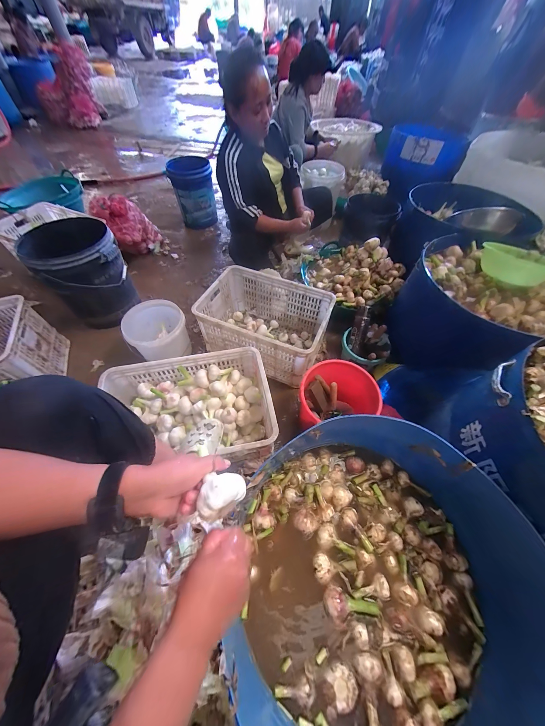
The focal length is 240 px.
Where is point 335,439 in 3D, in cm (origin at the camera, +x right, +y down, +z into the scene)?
(19.2, 23.4, 73.1)

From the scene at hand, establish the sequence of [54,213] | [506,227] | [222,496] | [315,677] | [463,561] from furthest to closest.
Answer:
[54,213]
[506,227]
[463,561]
[315,677]
[222,496]

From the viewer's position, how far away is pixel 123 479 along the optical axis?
28.7cm

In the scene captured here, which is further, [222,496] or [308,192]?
[308,192]

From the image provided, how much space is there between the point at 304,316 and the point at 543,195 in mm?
1470

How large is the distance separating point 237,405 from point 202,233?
1.436 m

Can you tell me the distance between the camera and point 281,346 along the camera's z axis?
90.8 cm

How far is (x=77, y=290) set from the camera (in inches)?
42.07

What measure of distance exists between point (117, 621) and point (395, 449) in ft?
2.417

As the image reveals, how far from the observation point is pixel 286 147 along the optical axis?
3.752 ft

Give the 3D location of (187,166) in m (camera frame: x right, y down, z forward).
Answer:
(-0.598, -1.383, 1.697)

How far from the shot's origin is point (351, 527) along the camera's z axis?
0.644 meters

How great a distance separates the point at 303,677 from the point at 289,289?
117.3 centimetres

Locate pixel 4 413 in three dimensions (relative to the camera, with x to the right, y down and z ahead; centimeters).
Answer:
(-31.5, 5.9, 28.3)

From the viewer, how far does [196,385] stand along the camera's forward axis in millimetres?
863

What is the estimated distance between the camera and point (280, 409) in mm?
1042

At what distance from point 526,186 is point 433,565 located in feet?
6.295

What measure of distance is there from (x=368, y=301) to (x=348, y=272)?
0.612ft

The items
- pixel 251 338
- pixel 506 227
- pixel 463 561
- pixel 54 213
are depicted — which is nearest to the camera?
pixel 463 561

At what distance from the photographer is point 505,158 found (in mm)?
1324

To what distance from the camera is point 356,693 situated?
0.490 m

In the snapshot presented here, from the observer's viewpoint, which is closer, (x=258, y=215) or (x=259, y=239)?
(x=258, y=215)

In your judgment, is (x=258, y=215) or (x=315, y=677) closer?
(x=315, y=677)
